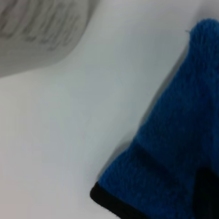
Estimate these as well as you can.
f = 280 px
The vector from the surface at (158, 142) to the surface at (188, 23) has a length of 5.7 centimeters.
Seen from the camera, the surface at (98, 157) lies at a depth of 14.6 centimeters.
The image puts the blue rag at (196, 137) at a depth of 12.4 centimeters.
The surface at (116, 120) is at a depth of 14.2 centimeters.
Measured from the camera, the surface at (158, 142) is 12.9 centimeters away.
